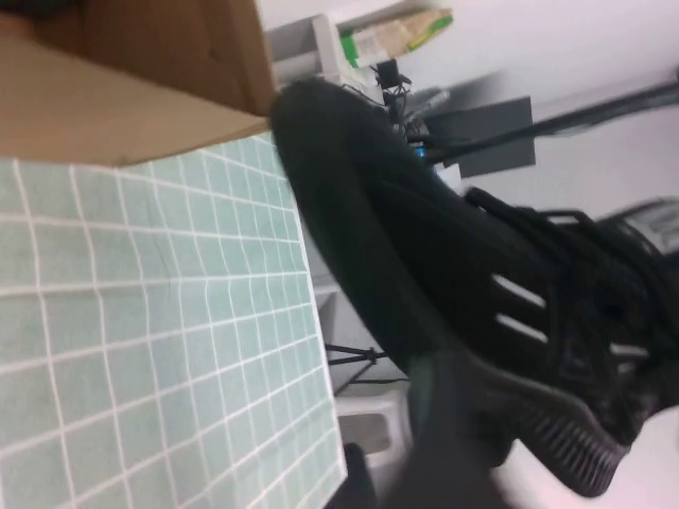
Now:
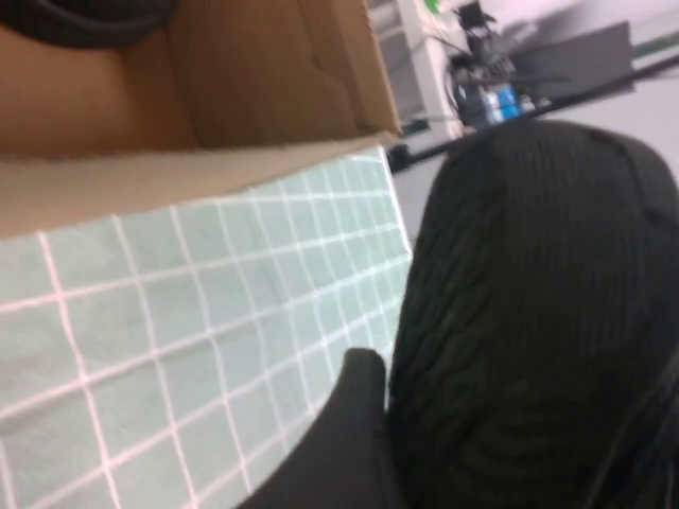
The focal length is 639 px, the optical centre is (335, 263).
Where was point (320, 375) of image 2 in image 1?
[204, 355]
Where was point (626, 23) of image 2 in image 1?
[528, 99]
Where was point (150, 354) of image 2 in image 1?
[34, 288]
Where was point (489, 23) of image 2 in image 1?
[405, 84]
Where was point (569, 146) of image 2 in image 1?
moved
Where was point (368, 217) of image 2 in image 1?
[268, 227]
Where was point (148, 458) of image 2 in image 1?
[20, 379]
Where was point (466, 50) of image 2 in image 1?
[381, 104]
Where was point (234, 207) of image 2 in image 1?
[134, 182]
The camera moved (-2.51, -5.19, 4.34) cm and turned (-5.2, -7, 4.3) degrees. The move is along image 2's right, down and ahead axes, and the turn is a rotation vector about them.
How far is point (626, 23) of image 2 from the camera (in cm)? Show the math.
In image 1: (528, 99)
Lens distortion: small
With the camera's turn undone = (528, 99) rotated by (5.2, 7, -4.3) degrees = (608, 8)
Shift in x = 608 − 626 = -18 px
Pixels from centre = 608 − 335 = 273 px
Depth = (focal length × move right − pixels from centre × move ahead) / shift = (639 × (-2.51) − 273 × 4.34) / (-18) = (-1603.89 − 1184.82) / (-18) = -2788.71 / (-18) = 154.9 cm
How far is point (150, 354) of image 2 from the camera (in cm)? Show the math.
In image 1: (34, 288)
Lens distortion: small
With the camera's turn undone = (34, 288) rotated by (5.2, 7, -4.3) degrees = (125, 249)
Shift in y = 249 − 354 = -105 px
Pixels from centre = 249 − 263 = -14 px
Depth = (focal length × move down − pixels from centre × move ahead) / shift = (639 × (-5.19) − (-14) × 4.34) / (-105) = (-3316.41 − (-60.76)) / (-105) = -3255.65 / (-105) = 31.0 cm
